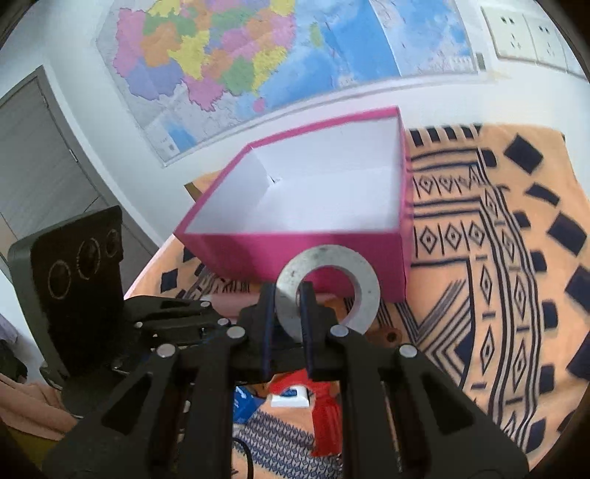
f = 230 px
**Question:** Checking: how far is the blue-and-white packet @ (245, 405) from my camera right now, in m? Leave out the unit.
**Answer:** 0.173

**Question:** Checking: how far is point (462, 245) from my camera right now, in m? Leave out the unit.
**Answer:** 0.198

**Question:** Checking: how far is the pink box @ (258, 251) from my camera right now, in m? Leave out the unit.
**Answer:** 0.222

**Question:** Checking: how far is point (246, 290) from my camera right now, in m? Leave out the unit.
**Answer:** 0.300

